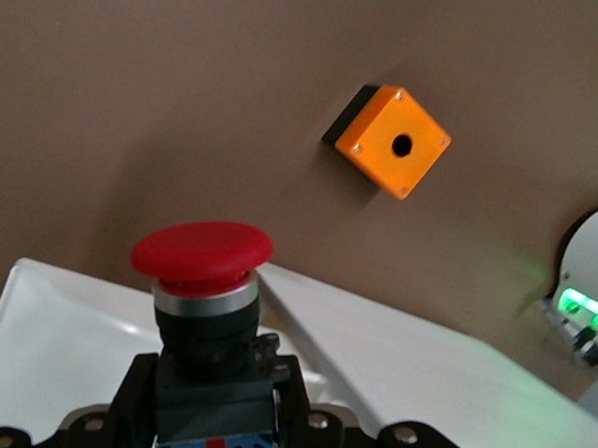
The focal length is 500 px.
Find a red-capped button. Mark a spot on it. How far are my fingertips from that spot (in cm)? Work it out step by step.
Where the fingertips would meet: pixel (216, 379), depth ≈ 16.4 cm
Red-capped button: pixel (202, 254), depth ≈ 12.8 cm
Ahead = object depth − fingertip depth = 12.8 − 16.4 = -3.6 cm
Right of the fingertips ≈ -0.1 cm
Down from the fingertips ≈ -4.6 cm
Straight-line distance = √(ahead² + right² + down²) = √((-3.6)² + (-0.1)² + (-4.6)²) = 5.8 cm
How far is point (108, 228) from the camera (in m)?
0.46
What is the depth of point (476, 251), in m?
0.58
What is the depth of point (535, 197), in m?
0.59
